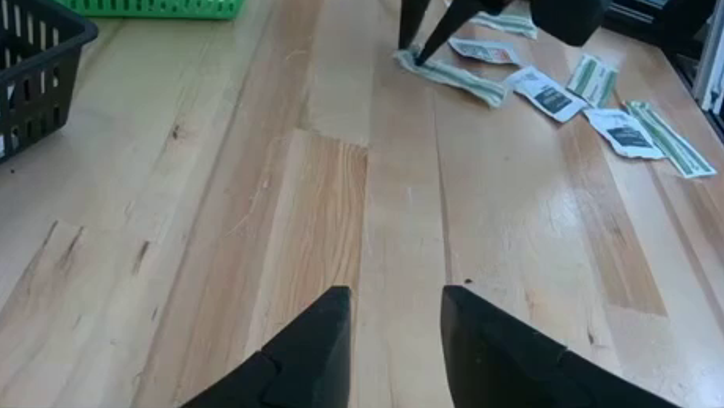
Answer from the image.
If the gripper swept sideways toward the small white packet at (532, 84), which of its sides, left or right, would the gripper reach first, as seen from the camera? Answer: left
Starting at the middle of the photo, does the path to the thin white packet at (494, 52) head towards or away from the left border? Answer: away from
